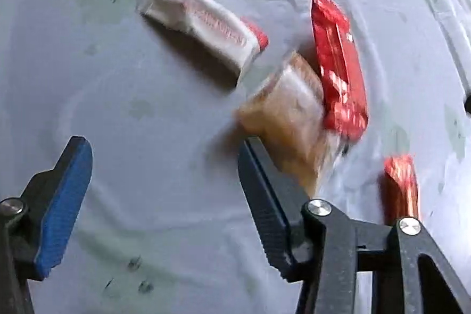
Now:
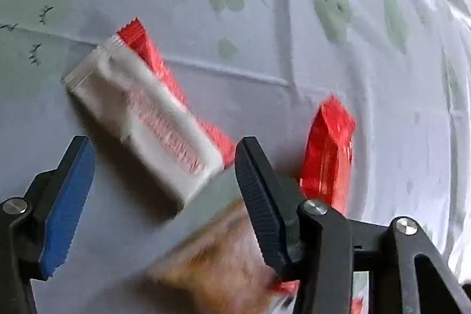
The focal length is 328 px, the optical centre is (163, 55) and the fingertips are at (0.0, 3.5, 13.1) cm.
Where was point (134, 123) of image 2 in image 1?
[193, 18]
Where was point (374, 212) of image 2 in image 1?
[391, 88]
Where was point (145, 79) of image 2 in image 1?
out of view
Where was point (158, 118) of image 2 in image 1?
[207, 14]
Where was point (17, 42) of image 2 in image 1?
out of view
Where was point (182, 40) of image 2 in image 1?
out of view
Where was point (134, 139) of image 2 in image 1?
[195, 28]
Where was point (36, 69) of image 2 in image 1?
[116, 5]
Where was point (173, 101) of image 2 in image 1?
[214, 3]
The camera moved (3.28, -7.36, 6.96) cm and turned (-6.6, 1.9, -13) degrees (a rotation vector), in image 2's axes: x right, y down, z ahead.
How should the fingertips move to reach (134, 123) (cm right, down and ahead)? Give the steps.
Same point in image 1: (193, 18)
Lens distortion: small
With the camera's turn undone = (193, 18) rotated by (6.6, -1.9, 13) degrees = (195, -14)
Parallax in y = -14 - 123 = -137 px
Pixels from centre = -14 - 55 = -69 px
Depth = (focal length · move down - pixels from centre · move ahead) / parallax = (328 · (-7.36) - (-69) · 6.96) / (-137) = (-2414.08 - (-480.24)) / (-137) = -1933.84 / (-137) = 14.1 cm
Right of the camera = (x - centre x) · depth / focal length = (134 - 163) · 14.1 / 328 = -1.2 cm
Down from the camera = (y - centre y) · depth / focal length = (123 - 55) · 14.1 / 328 = 2.9 cm
From the fingertips = (right, down, depth) - fingertips = (-1.2, 2.9, 14.1) - (0.0, 3.5, 13.1) = (-1.2, -0.6, 1.0) cm
Between the fingers? maybe
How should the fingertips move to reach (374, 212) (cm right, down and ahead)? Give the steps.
Same point in image 1: (391, 88)
Lens distortion: too large to triangulate
Depth ≈ 18.8 cm
Right of the camera ≈ 15.9 cm
Down from the camera ≈ 11.8 cm
From the fingertips = (right, down, depth) - fingertips = (15.9, 11.8, 18.8) - (0.0, 3.5, 13.1) = (15.9, 8.3, 5.7) cm
Between the fingers? no
